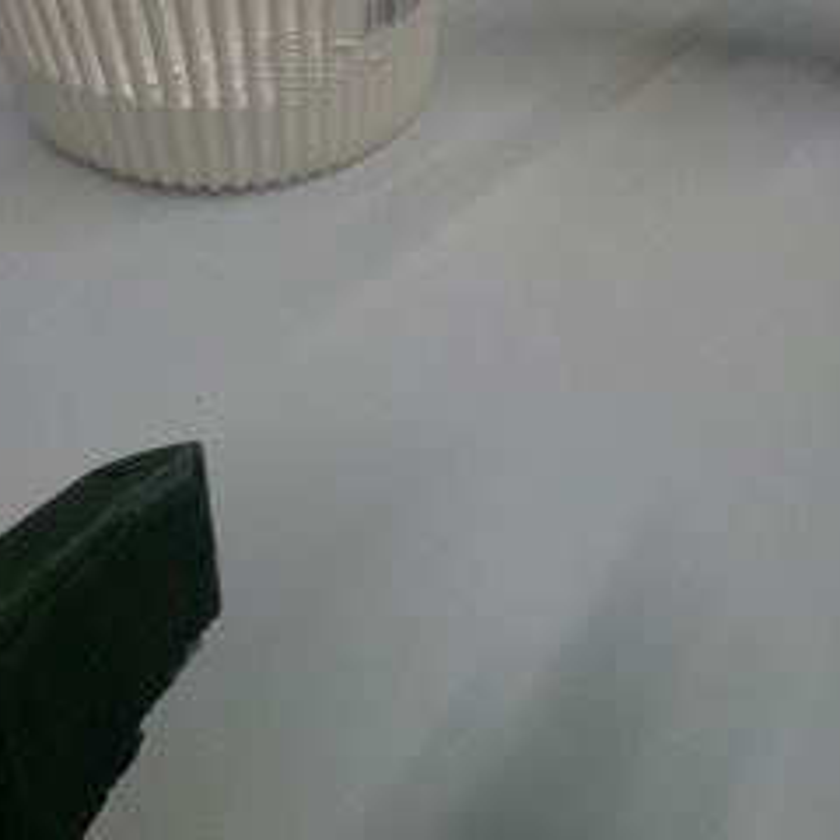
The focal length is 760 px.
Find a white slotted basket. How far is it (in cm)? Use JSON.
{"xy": [222, 89], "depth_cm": 22.0}
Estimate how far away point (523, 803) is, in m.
0.145
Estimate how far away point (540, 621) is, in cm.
17.1
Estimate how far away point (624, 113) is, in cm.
33.1
